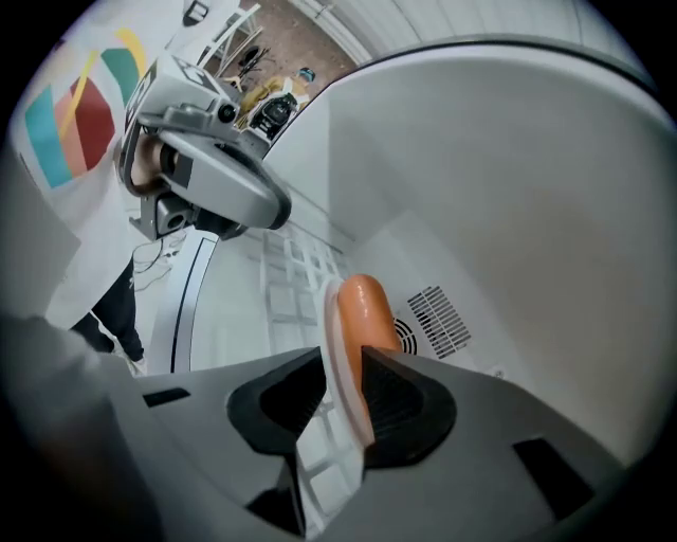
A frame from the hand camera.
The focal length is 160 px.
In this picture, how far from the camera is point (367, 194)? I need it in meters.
~0.204 m
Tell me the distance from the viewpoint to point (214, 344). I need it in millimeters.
~252 mm
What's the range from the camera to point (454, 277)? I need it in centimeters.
~17.6 cm
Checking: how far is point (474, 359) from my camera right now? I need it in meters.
~0.135 m
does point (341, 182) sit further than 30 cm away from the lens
no
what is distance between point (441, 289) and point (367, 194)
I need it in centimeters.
~16.0 cm
